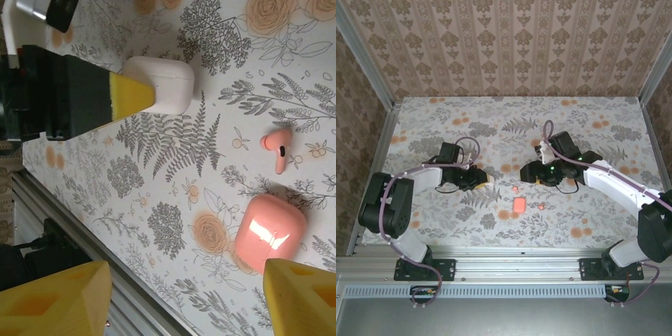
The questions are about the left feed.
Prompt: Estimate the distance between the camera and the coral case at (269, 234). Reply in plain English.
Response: Around 19.4 centimetres.

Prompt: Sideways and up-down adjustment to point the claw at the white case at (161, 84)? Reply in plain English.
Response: Slide 1.8 centimetres left and 4.0 centimetres up.

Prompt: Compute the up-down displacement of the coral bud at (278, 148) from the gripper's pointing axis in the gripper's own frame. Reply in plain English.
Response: Looks like 0.3 centimetres up.

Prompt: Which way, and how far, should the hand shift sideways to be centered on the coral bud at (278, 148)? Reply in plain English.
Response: Close to 6.6 centimetres right.

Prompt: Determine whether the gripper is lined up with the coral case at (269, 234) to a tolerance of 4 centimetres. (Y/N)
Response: N.

